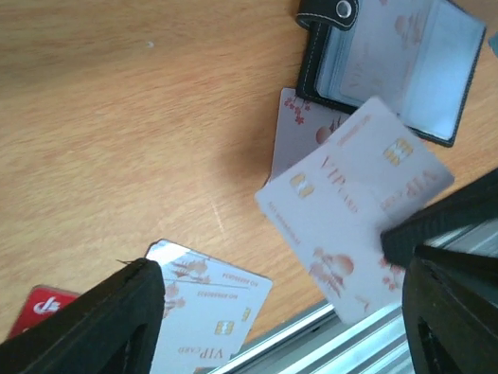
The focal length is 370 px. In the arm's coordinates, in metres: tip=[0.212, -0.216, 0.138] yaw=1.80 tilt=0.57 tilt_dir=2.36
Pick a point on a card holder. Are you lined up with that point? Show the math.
Card holder: pixel (328, 8)
Spot straight below the gripper: (173, 175)
Offset right in the image: about 0.084 m
Offset up in the image: about 0.093 m
Image right, in the arm's axes = (cos(yaw), sin(yaw)) = (cos(1.80), sin(1.80)) = (-0.227, 0.974)
Image up, in the arm's axes = (-sin(yaw), cos(yaw)) = (-0.974, -0.227)
Move = offset right * image right + offset up * image up = 0.084 * (-0.227, 0.974) + 0.093 * (-0.974, -0.227) = (-0.110, 0.061) m
Target = tip + move = (0.212, -0.216) + (-0.110, 0.061) = (0.102, -0.155) m
Length of the move = sqrt((-0.110)^2 + 0.061^2) = 0.126 m
Lined up (within 0.02 m)? 0.126 >= 0.02, so no
